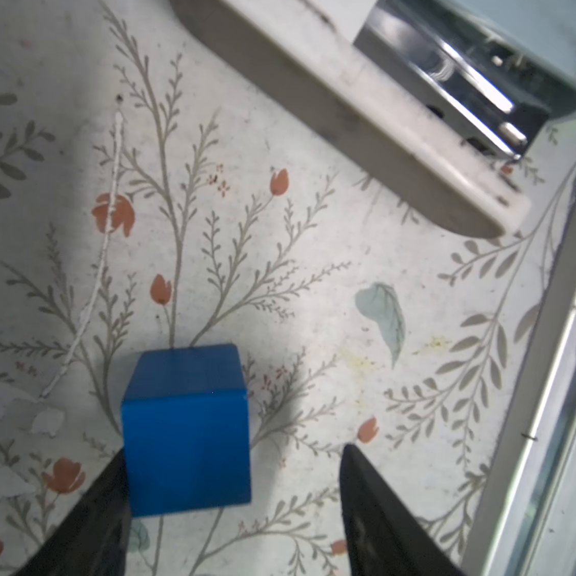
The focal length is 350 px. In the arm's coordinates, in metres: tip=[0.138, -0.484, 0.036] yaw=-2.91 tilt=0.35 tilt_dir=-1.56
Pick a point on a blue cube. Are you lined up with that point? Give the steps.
Blue cube: pixel (187, 435)
Spot straight below the gripper: (234, 468)
Error right in the picture ≈ -0.013 m
Error up in the picture ≈ 0.015 m
Picture right, in the arm's axes = (cos(yaw), sin(yaw)) = (cos(-2.91), sin(-2.91)) = (-0.973, -0.230)
Picture up, in the arm's axes = (-sin(yaw), cos(yaw)) = (0.230, -0.973)
Move = error right × picture right + error up × picture up = -0.013 × (-0.973, -0.230) + 0.015 × (0.230, -0.973) = (0.016, -0.012) m
Target = tip + move = (0.138, -0.484) + (0.016, -0.012) = (0.154, -0.496) m
Distance to move = √(0.016² + (-0.012)²) = 0.02000 m
Lined up (within 0.02 m)? 0.02000 ≥ 0.02, so no
